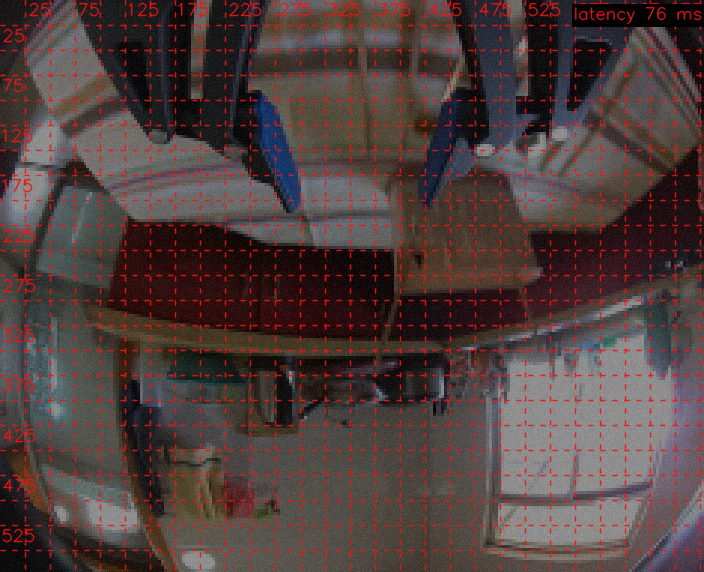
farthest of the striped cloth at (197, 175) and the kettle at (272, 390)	the kettle
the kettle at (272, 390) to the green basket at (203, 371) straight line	23.4 cm
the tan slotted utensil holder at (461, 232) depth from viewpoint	28.3 cm
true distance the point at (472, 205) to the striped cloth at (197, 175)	35.3 cm
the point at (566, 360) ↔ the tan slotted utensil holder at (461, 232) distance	128.3 cm
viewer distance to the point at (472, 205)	30.1 cm
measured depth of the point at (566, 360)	101.5 cm
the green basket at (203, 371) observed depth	69.7 cm
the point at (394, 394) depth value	105.7 cm
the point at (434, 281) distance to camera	32.5 cm
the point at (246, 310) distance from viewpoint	58.4 cm
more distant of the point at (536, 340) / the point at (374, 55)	the point at (536, 340)
